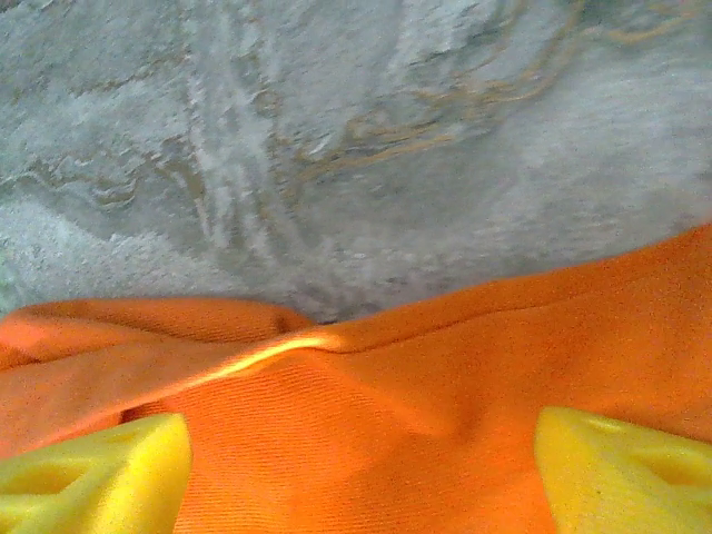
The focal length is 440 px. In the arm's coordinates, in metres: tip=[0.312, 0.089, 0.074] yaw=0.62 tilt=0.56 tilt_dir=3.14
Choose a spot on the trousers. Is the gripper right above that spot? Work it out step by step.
Trousers: pixel (445, 379)
Spot straight below the gripper: (418, 375)
Gap right in the picture: about 0.007 m
Gap up in the picture: about -0.002 m
Picture right, in the arm's axes = (cos(yaw), sin(yaw)) = (cos(0.62), sin(0.62)) = (0.814, 0.581)
Picture up, in the arm's axes = (-sin(yaw), cos(yaw)) = (-0.581, 0.814)
Move = gap right * picture right + gap up * picture up = 0.007 * (0.814, 0.581) + (-0.002) * (-0.581, 0.814) = (0.007, 0.002) m
Target = tip + move = (0.312, 0.089) + (0.007, 0.002) = (0.319, 0.091) m
Distance to move = sqrt(0.007^2 + 0.002^2) = 0.007 m
Lined up (within 0.02 m)? 0.007 < 0.02, so yes
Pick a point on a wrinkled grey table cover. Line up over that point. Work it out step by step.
Wrinkled grey table cover: pixel (334, 134)
Spot straight below the gripper: (418, 375)
Gap right in the picture: about -0.037 m
Gap up in the picture: about 0.074 m
Picture right, in the arm's axes = (cos(yaw), sin(yaw)) = (cos(0.62), sin(0.62)) = (0.814, 0.581)
Picture up, in the arm's axes = (-sin(yaw), cos(yaw)) = (-0.581, 0.814)
Move = gap right * picture right + gap up * picture up = -0.037 * (0.814, 0.581) + 0.074 * (-0.581, 0.814) = (-0.073, 0.039) m
Target = tip + move = (0.312, 0.089) + (-0.073, 0.039) = (0.239, 0.128) m
Distance to move = sqrt((-0.073)^2 + 0.039^2) = 0.083 m
Lined up to begin with (within 0.02 m)? 0.083 >= 0.02, so no
